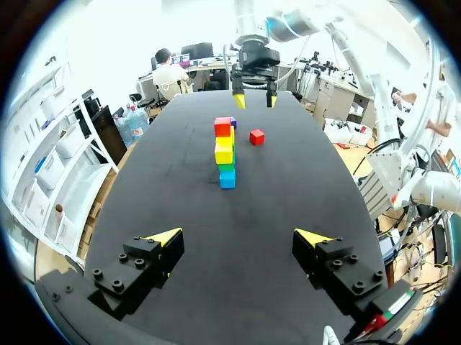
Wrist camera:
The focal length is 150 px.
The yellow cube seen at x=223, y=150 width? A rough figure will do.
Probably around 33 millimetres.

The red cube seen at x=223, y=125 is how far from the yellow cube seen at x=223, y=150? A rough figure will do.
Around 52 millimetres, point to point.

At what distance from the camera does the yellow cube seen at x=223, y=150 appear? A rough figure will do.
Roughly 273 millimetres.

